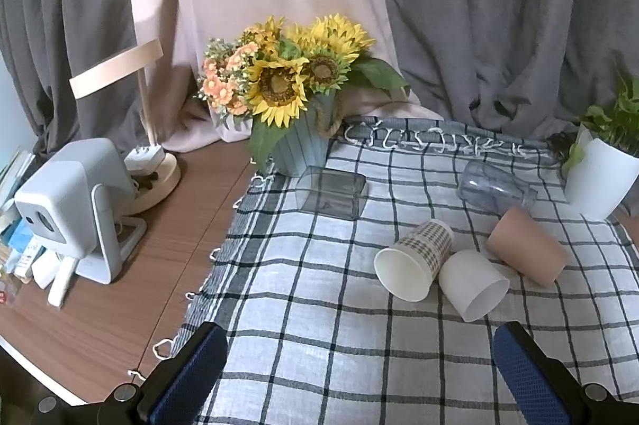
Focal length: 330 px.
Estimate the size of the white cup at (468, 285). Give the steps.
True size ~ 6.4 cm
Opposite edges: (450, 303), (492, 263)
Size in the image = sqrt((492 - 450)**2 + (303 - 263)**2) = 58 px
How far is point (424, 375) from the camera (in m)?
0.31
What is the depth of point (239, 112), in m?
0.39
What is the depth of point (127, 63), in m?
0.36
